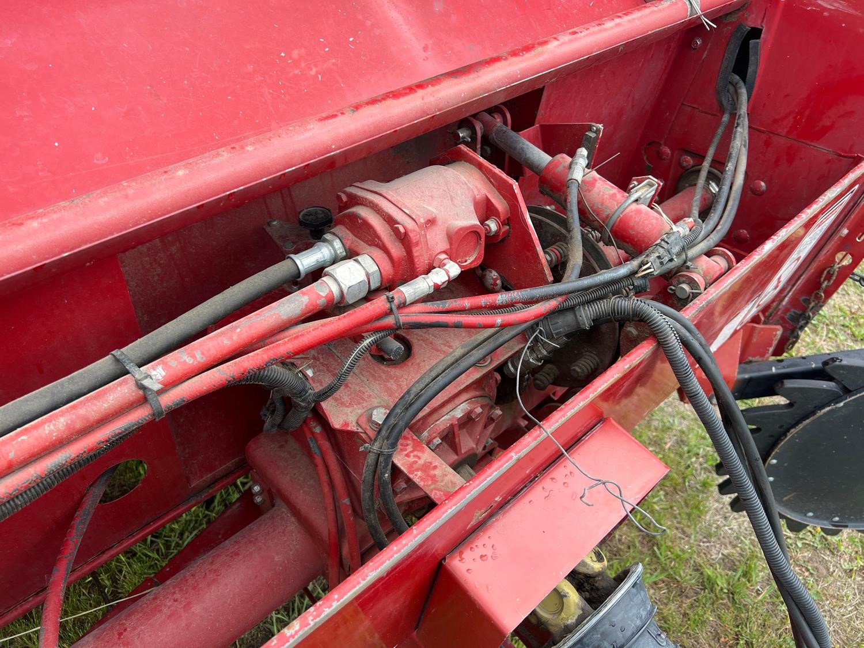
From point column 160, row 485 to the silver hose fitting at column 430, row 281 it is 450mm.
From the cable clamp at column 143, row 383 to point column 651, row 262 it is 578mm.
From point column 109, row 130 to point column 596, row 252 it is 611mm.
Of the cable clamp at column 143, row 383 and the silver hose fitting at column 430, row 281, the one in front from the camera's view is the cable clamp.
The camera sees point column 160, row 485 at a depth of 1001mm.
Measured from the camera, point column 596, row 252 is 1049mm away.
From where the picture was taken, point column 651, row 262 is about 933mm away.
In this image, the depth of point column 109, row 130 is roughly 724mm.
